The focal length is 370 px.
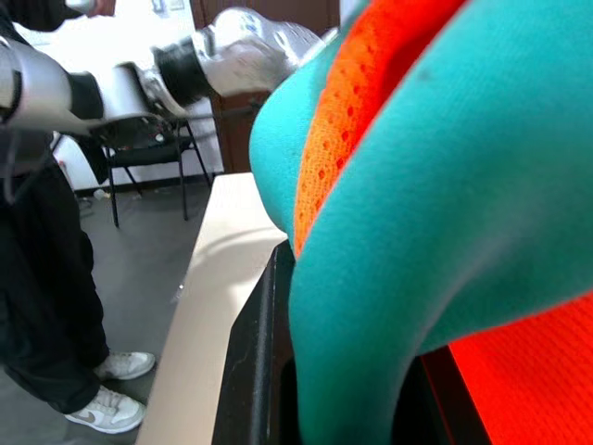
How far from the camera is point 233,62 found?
34.1 cm

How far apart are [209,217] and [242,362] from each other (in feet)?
1.630

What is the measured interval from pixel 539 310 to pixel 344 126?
0.147 feet

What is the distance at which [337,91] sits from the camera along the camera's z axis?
62 mm

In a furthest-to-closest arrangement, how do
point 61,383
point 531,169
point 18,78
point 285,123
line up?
point 61,383
point 18,78
point 285,123
point 531,169

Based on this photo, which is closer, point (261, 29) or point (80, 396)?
point (261, 29)

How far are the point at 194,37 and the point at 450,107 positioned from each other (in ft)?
1.151

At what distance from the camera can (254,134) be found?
9.5 centimetres

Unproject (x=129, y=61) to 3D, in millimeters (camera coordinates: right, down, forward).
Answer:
(-153, -152, 342)

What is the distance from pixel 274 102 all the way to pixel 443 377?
0.069 m

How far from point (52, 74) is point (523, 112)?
0.351 meters

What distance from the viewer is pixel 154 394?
0.287m

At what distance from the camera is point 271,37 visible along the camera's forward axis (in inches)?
13.41

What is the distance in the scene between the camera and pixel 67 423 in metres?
1.071

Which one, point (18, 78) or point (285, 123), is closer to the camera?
point (285, 123)

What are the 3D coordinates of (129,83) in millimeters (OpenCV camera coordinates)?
(-150, -128, 335)

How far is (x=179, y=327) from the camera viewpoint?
349mm

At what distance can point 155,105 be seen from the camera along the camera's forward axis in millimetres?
354

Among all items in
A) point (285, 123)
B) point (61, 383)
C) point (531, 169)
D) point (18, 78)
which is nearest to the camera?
point (531, 169)

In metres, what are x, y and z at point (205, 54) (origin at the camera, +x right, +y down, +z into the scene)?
(-0.080, -0.156, 0.337)

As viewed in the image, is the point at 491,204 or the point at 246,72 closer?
the point at 491,204

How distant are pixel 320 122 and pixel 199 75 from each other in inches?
12.78

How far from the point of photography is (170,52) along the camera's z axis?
1.124ft
